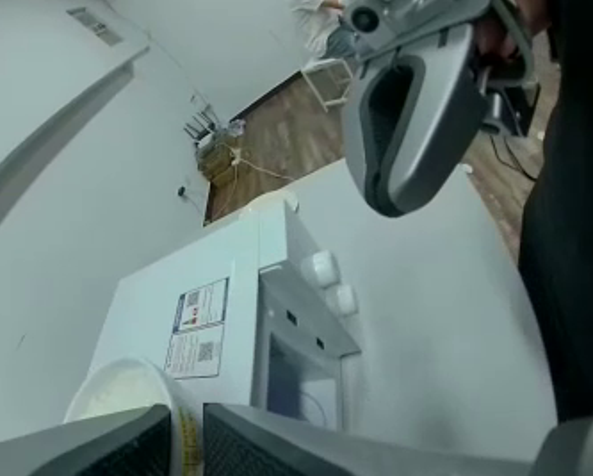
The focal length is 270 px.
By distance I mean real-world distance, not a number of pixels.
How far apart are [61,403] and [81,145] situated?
1.533 meters

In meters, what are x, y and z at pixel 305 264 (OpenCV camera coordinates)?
(0.009, 0.025, 0.268)

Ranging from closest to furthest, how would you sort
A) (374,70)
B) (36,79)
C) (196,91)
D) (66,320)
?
(374,70)
(66,320)
(36,79)
(196,91)

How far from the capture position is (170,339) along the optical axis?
0.732 ft

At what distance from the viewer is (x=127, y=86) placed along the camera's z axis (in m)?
2.003

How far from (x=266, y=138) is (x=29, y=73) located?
7.007 feet

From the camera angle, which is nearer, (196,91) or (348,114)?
(348,114)

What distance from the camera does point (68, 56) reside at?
132.5 cm

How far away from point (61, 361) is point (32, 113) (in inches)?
52.81

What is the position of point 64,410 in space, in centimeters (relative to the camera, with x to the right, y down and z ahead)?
(-90.2, 72.6, 68.3)

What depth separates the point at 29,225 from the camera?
0.844m

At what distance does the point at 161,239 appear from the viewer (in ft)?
5.519

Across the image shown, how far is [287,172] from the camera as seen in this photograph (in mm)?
2221

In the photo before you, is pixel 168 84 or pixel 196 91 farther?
pixel 196 91

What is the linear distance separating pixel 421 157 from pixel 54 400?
133.2 centimetres

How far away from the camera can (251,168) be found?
252.2 cm

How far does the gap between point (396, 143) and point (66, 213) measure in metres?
1.534

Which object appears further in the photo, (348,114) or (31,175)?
(31,175)

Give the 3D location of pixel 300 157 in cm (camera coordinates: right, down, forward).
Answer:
(4.6, -64.5, 224.4)

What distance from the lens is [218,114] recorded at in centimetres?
335.1

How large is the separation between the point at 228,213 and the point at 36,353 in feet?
5.953

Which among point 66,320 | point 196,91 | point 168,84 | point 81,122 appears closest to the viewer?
point 66,320

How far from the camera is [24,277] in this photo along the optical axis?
74.5cm
